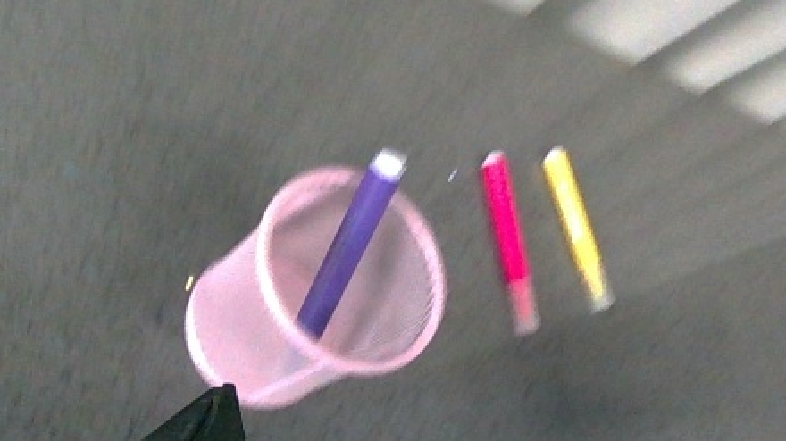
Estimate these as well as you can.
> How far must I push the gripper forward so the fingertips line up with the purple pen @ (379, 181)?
7.5 in
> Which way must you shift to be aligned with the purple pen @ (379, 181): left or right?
Left
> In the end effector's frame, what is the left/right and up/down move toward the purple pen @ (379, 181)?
1.6 in to the left; 1.8 in down
